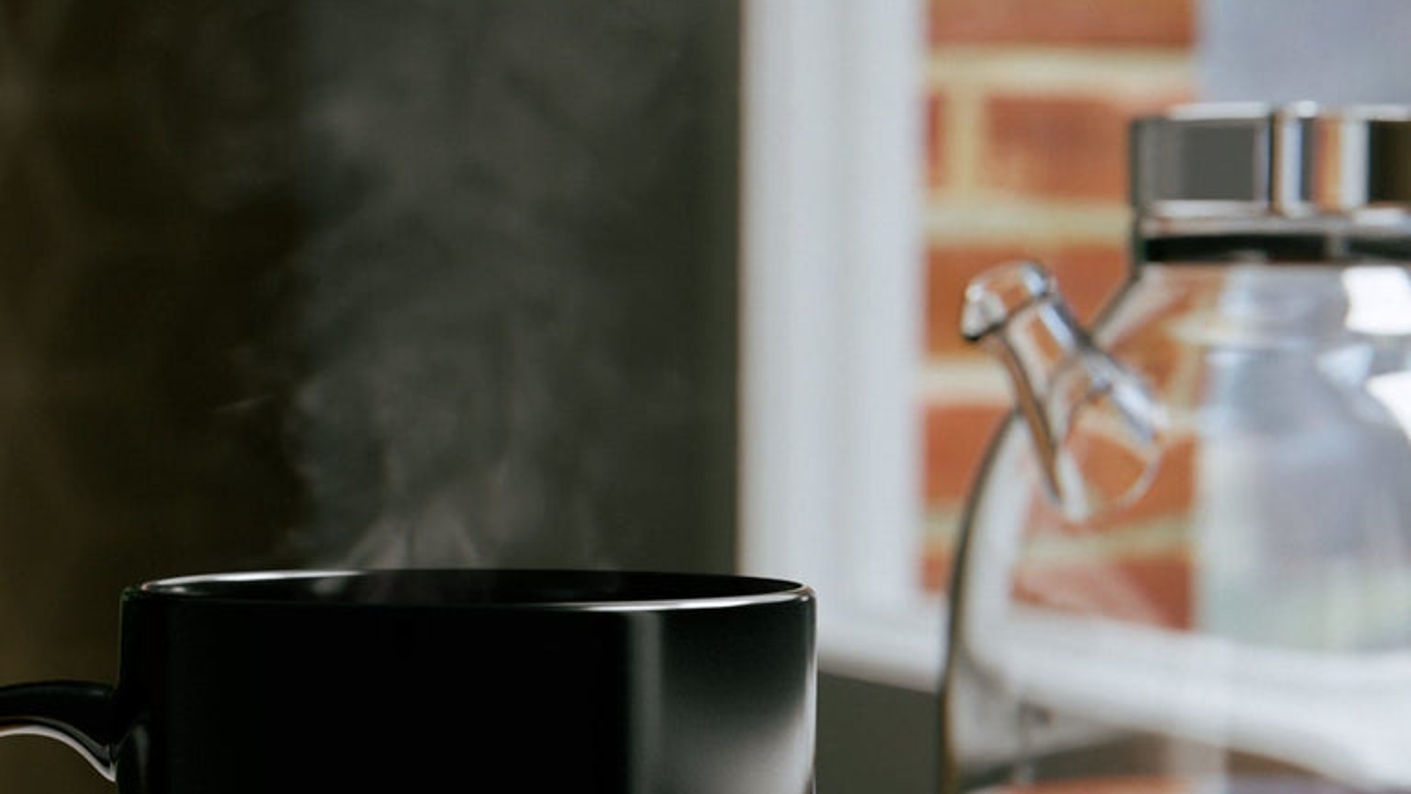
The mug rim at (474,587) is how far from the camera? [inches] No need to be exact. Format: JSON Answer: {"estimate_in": 19}
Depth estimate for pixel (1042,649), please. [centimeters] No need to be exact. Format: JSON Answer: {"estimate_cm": 58}
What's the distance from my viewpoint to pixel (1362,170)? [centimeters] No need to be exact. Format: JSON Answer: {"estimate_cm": 55}
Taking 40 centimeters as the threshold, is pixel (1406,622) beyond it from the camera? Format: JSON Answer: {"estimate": true}
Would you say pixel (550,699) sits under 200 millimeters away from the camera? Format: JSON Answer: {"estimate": false}
